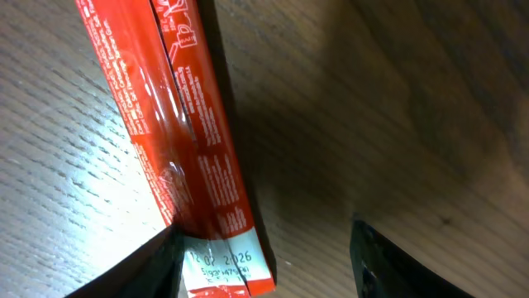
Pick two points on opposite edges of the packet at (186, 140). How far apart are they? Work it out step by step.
Real span: about 2.9 cm
Opposite edges: (139, 158), (228, 125)
Apparent span = sqrt((228 - 139)^2 + (158 - 125)^2) = 95 px
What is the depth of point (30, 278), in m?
0.099
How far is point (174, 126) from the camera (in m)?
0.077
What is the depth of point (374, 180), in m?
0.098
